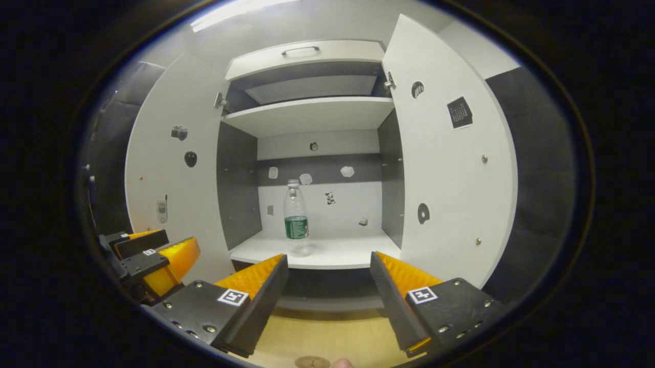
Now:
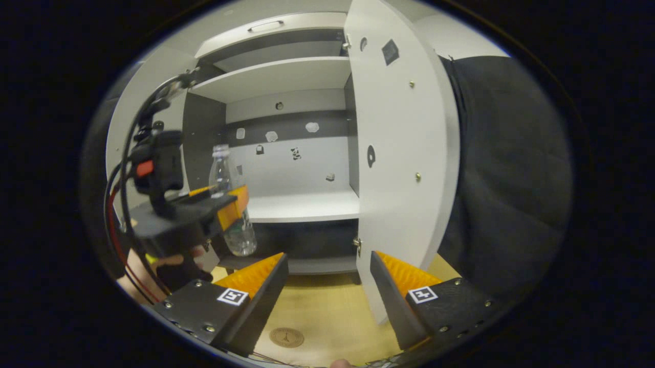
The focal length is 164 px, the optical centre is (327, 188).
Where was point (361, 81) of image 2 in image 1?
[411, 132]
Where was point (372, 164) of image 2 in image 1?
[424, 221]
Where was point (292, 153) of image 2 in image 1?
[326, 197]
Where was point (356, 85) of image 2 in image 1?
[403, 134]
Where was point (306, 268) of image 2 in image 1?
[338, 311]
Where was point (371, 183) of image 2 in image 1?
[420, 237]
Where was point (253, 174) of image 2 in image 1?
[285, 215]
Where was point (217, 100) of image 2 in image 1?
[249, 134]
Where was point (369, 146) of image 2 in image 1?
[422, 204]
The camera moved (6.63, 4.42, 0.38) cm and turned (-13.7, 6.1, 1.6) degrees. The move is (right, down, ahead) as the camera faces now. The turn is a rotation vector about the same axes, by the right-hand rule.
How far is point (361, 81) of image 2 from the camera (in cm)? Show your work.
Same point in image 1: (411, 132)
Lens distortion: too large to triangulate
Estimated depth ≈ 24.7 cm
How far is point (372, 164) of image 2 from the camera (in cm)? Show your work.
Same point in image 1: (424, 221)
Lens distortion: too large to triangulate
Estimated depth ≈ 26.8 cm
